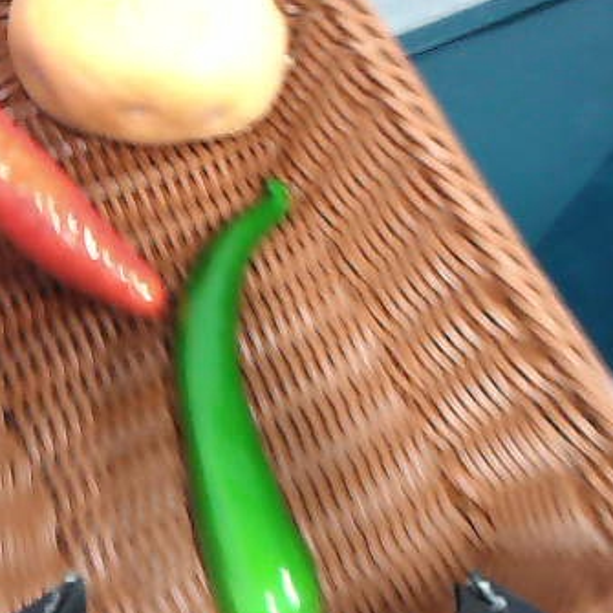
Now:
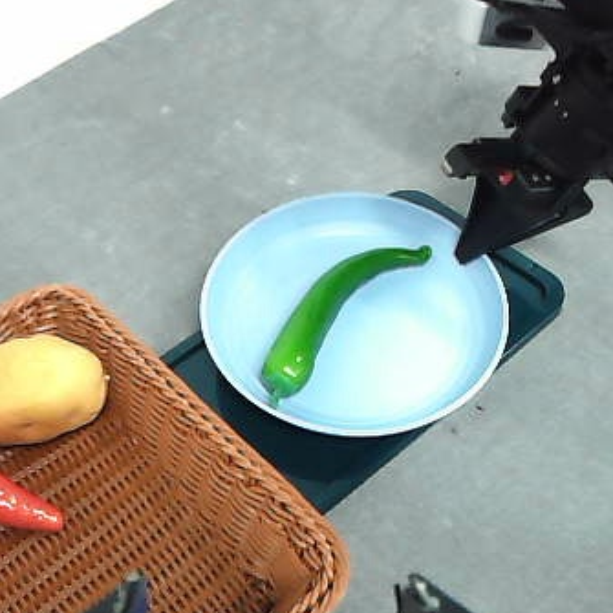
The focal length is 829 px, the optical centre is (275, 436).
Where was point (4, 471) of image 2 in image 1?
[72, 176]
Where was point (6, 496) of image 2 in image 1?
[79, 230]
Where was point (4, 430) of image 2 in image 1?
[93, 104]
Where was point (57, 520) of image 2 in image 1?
[153, 296]
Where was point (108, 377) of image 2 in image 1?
[290, 61]
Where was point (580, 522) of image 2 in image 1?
out of view
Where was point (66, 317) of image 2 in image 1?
out of view
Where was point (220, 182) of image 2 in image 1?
out of view
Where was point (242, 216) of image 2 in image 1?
out of view
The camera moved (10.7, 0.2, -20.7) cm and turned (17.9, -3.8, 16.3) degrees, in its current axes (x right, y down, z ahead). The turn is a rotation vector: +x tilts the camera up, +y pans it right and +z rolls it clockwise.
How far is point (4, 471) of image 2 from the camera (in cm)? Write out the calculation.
Same point in image 1: (72, 176)
Lens distortion: small
Without the rotation = (72, 176) rotated by (-17.9, 3.8, -16.3) degrees = (110, 497)
Shift in x = 110 - 4 = 106 px
Pixels from centre = 110 - 275 = -165 px
Depth = (focal length * move right - pixels from centre * move ahead) / shift = (829 * 10.7 - (-165) * (-20.7)) / 106 = (8870.3 - 3415.5) / 106 = 5454.8 / 106 = 51.5 cm
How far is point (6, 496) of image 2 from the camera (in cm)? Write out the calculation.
Same point in image 1: (79, 230)
Lens distortion: small
Without the rotation = (79, 230) rotated by (-17.9, 3.8, -16.3) degrees = (127, 544)
Shift in x = 127 - 6 = 121 px
Pixels from centre = 127 - 275 = -148 px
Depth = (focal length * move right - pixels from centre * move ahead) / shift = (829 * 10.7 - (-148) * (-20.7)) / 121 = (8870.3 - 3063.6) / 121 = 5806.7 / 121 = 48.0 cm
